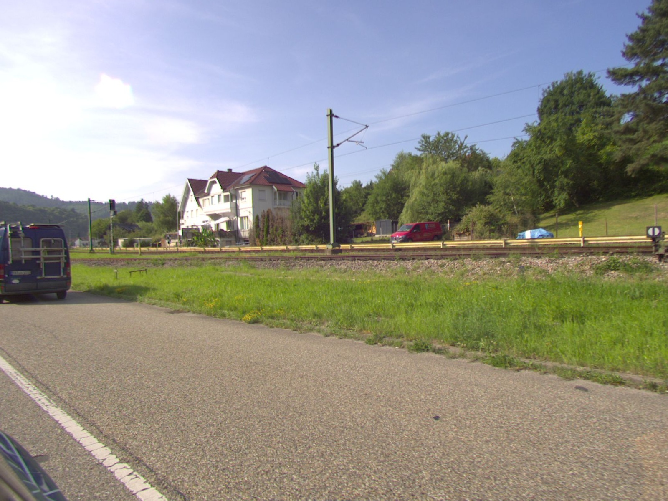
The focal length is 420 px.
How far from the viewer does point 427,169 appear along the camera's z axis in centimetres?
4324

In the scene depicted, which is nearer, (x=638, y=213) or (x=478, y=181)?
(x=638, y=213)

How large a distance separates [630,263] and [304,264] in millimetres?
11771

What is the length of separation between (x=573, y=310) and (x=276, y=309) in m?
5.76

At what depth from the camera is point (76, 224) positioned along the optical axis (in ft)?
44.9

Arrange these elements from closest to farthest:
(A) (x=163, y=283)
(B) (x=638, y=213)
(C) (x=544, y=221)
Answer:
(A) (x=163, y=283), (B) (x=638, y=213), (C) (x=544, y=221)

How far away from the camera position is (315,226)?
130ft

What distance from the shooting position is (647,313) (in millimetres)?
6197

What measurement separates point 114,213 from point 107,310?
4486 centimetres

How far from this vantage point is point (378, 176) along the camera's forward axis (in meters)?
58.5

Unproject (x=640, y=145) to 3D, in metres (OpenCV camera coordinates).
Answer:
(24.71, -8.19, 32.76)

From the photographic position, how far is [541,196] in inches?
1587

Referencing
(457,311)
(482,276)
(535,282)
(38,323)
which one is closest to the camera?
(457,311)

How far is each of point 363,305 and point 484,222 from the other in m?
23.5

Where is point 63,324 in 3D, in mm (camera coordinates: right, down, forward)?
(-6084, 1612, 9597)

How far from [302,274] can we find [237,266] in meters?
5.56

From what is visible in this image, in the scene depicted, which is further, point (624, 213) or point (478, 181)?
point (478, 181)

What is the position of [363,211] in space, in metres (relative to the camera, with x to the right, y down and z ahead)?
(4.82, -6.24, 68.64)

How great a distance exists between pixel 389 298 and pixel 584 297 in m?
3.78

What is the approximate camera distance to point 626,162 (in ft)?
130

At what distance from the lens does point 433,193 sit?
4005 cm

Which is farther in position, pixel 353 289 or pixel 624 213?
pixel 624 213

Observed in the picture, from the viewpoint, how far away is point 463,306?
291 inches
